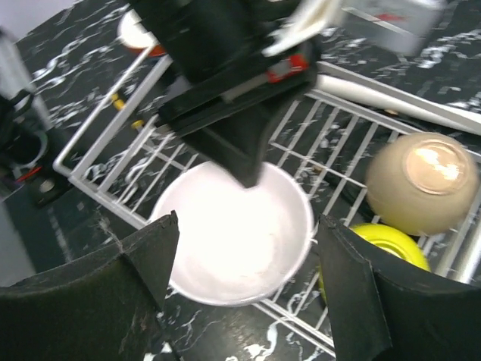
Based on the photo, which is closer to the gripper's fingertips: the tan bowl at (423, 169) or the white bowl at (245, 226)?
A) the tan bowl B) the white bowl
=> B) the white bowl
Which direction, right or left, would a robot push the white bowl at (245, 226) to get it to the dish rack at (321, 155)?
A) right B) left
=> A) right
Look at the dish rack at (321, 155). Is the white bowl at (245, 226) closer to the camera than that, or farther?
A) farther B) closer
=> B) closer
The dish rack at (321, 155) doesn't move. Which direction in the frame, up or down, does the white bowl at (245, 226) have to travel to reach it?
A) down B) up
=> B) up
